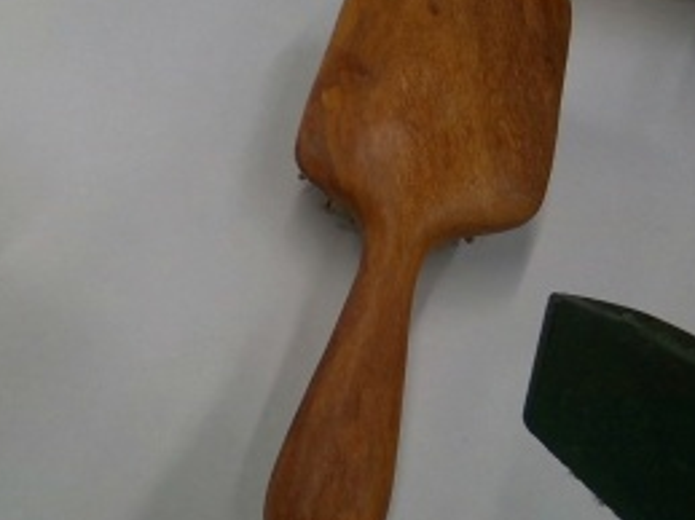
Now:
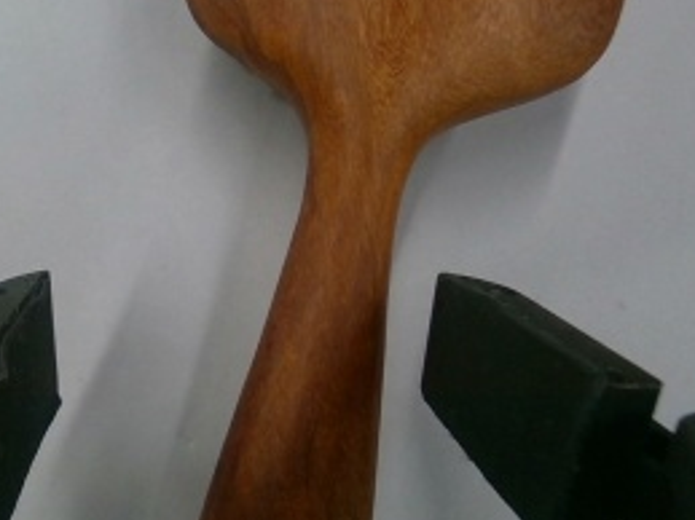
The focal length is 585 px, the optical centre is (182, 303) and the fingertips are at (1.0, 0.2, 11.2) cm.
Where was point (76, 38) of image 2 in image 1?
[215, 179]
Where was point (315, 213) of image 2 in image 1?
[366, 272]
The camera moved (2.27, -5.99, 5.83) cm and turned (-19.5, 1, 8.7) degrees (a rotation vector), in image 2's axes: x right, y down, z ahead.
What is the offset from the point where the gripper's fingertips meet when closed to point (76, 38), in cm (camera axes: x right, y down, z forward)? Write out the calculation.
Same point in image 1: (215, 179)
Lens distortion: small
With the camera's turn undone = (215, 179) rotated by (19.5, -1, -8.7) degrees = (170, -58)
Parallax in y = -58 - 38 = -96 px
Pixels from centre = -58 - 303 = -361 px
Depth = (focal length · move down - pixels from centre · move ahead) / parallax = (585 · (-5.99) - (-361) · 5.83) / (-96) = (-3504.15 - (-2104.63)) / (-96) = -1399.52 / (-96) = 14.6 cm
Right of the camera = (x - centre x) · depth / focal length = (76 - 182) · 14.6 / 585 = -2.6 cm
Down from the camera = (y - centre y) · depth / focal length = (38 - 303) · 14.6 / 585 = -6.6 cm
Offset = (right, down, depth) - fingertips = (-2.6, -6.6, 14.6) - (1.0, 0.2, 11.2) = (-3.6, -6.8, 3.4) cm
Is that point where the fingertips would close? no
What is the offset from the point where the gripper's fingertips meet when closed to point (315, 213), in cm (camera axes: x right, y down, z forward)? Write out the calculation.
Same point in image 1: (366, 272)
Lens distortion: small
With the camera's turn undone = (366, 272) rotated by (19.5, -1, -8.7) degrees = (347, 31)
Parallax in y = 31 - 213 = -182 px
Pixels from centre = 31 - 303 = -272 px
Depth = (focal length · move down - pixels from centre · move ahead) / parallax = (585 · (-5.99) - (-272) · 5.83) / (-182) = (-3504.15 - (-1585.76)) / (-182) = -1918.39 / (-182) = 10.5 cm
Right of the camera = (x - centre x) · depth / focal length = (315 - 182) · 10.5 / 585 = 2.4 cm
Down from the camera = (y - centre y) · depth / focal length = (213 - 303) · 10.5 / 585 = -1.6 cm
Offset = (right, down, depth) - fingertips = (2.4, -1.6, 10.5) - (1.0, 0.2, 11.2) = (1.4, -1.8, -0.7) cm
Is that point where the fingertips would close? no
